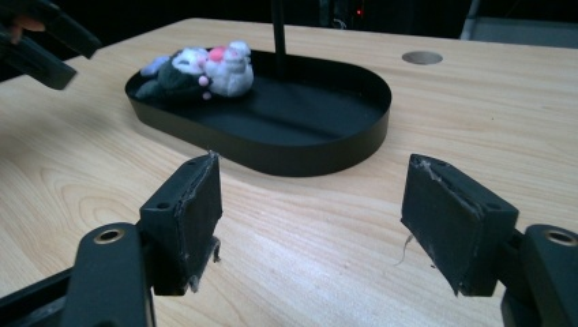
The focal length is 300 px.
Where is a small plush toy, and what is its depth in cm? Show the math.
Location: (191, 75)
Opposite edges: (189, 48), (196, 100)
Span in pixels = √((196 - 189)² + (100 - 48)²) = 52 px
Actual span ≈ 5.3 cm
Depth = focal length × actual span / span in pixels = 300 × 5.3 / 52 = 30.6 cm
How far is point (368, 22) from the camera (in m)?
1.539
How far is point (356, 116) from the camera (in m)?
0.278
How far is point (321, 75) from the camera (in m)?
0.326
